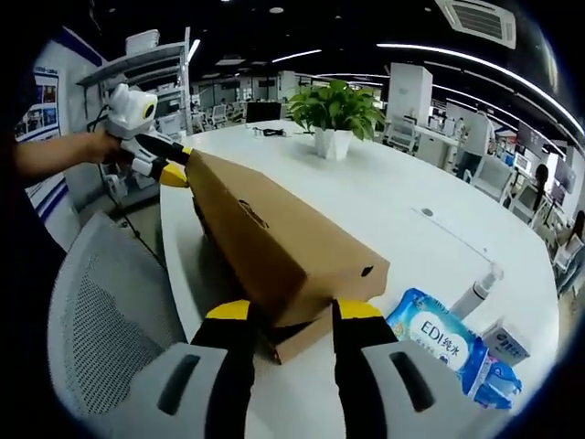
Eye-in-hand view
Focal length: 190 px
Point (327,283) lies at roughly 10.1 cm from the camera.
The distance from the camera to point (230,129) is 141.0 cm.
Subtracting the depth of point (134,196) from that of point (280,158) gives -100.6 cm.
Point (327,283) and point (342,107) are 68.8 cm apart.
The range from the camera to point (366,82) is 496.4 cm.
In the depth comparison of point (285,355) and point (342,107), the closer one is point (285,355).
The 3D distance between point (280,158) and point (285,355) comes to 70.0 cm.
